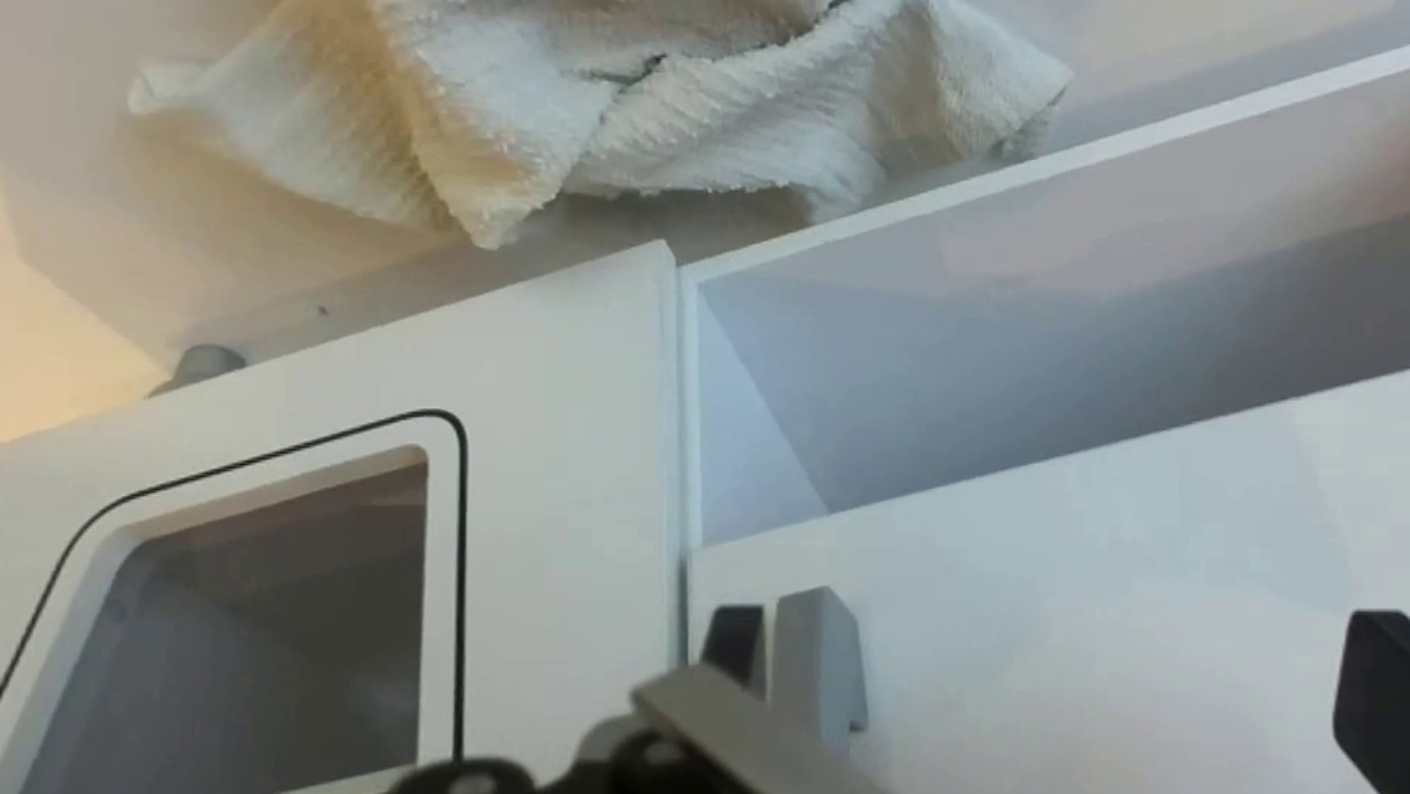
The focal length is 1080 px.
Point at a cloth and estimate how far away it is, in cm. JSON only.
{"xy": [448, 90], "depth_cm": 27.2}
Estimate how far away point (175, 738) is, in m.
0.328
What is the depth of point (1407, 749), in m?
0.144
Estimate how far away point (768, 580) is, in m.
0.246
